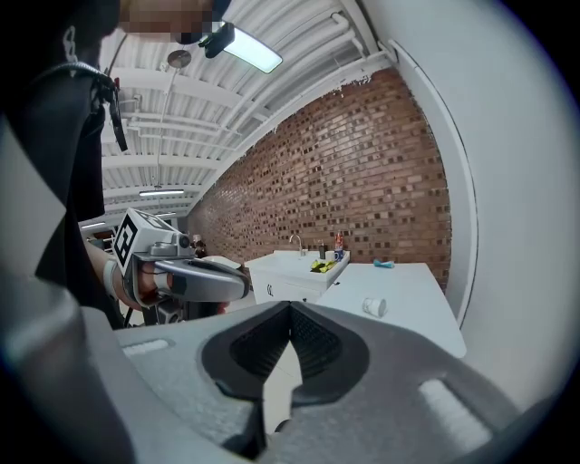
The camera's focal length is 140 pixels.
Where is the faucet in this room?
The faucet is on the white sink unit, next to the brick wall.
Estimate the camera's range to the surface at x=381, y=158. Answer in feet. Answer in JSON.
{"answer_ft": 3.0}
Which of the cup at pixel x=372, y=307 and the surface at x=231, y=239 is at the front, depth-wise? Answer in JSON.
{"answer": "cup at pixel x=372, y=307"}
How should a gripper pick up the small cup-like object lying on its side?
Grip its sides gently.
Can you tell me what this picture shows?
A fisheye view past a gripper's dark jaws shows a room with a brick wall, a white sink unit, a white table with a few items on it, and a person holding a device with a black-and-white marker.
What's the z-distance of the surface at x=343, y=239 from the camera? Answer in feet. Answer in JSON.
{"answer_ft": 4.1}
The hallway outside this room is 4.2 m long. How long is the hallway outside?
The hallway outside is 4.2 m long.
